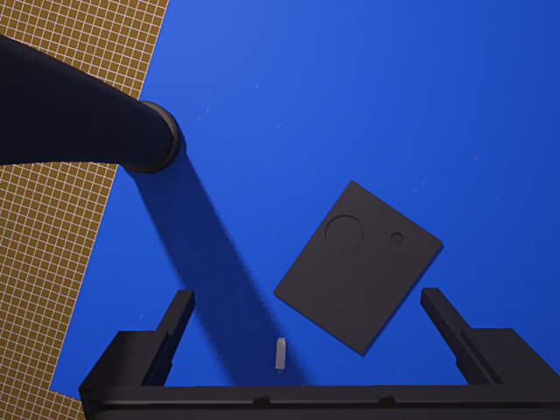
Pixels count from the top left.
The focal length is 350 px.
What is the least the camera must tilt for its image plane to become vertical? 86 degrees
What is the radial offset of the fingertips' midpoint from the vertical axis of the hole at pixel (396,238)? 4.7in
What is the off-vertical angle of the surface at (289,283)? 90 degrees
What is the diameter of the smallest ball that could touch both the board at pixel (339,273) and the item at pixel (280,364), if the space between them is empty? 1.6in
